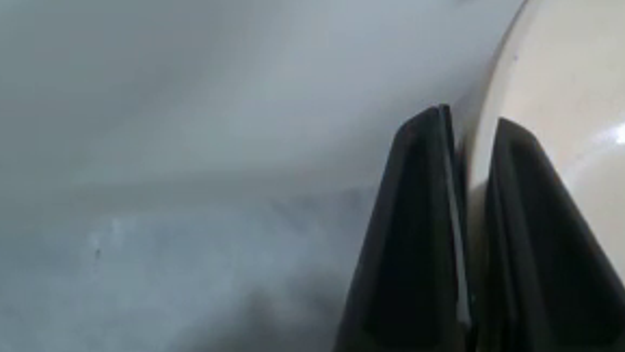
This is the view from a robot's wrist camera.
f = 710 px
(1) Tell me the distance from the viewpoint to the spot at (70,65). Answer in inches. Round it.
Solution: approximately 15 inches
(2) Looking from the camera, how much further away is the spot at (40,143) than the spot at (44,87)? Answer in inches. Round it.
Solution: approximately 3 inches
(3) the spot at (225,35) further than 30 inches from cam
(Y/N)
Solution: N
(4) From where the camera sits, does the spot at (193,68) lie nearer than the spot at (107,16)? (Y/N)
Solution: N
(5) Distance from the spot at (225,35) to the spot at (107,16)? Answer in inches. Round it.
Solution: approximately 2 inches
(6) distance camera the spot at (189,57)
Answer in inches. Round it.
Solution: approximately 15 inches
